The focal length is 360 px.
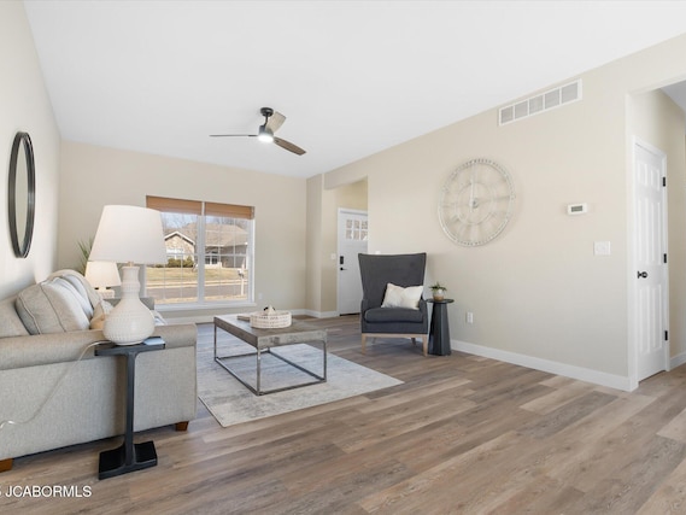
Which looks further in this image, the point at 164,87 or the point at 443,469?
the point at 164,87

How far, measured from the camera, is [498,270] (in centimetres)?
380

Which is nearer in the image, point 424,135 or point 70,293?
point 70,293

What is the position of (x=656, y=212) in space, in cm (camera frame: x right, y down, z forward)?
(292, -42, 340)

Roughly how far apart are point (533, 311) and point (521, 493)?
2233mm

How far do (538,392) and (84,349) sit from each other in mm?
3042

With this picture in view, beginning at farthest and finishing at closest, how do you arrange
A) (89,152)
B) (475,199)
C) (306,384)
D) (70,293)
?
(89,152), (475,199), (306,384), (70,293)

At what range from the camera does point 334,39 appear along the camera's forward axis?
2714 millimetres

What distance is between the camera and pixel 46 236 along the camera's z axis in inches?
151

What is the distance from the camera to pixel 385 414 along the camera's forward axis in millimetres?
2411

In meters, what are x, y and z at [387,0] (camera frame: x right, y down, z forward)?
(0.28, -1.64, 2.32)

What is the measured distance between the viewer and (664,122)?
11.4 ft

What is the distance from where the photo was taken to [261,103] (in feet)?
12.5

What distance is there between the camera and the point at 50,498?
1.54m

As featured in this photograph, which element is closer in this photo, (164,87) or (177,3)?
(177,3)

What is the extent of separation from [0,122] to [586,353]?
4.37 m

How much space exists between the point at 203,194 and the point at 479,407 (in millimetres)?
5201

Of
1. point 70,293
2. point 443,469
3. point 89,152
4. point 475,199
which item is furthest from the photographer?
point 89,152

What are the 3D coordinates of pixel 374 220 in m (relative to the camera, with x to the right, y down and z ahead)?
(0.47, -0.56, 5.45)

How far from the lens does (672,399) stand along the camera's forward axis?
2700 mm

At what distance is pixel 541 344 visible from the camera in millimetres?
3419

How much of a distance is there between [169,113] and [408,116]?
106 inches

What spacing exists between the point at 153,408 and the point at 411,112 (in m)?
3.64
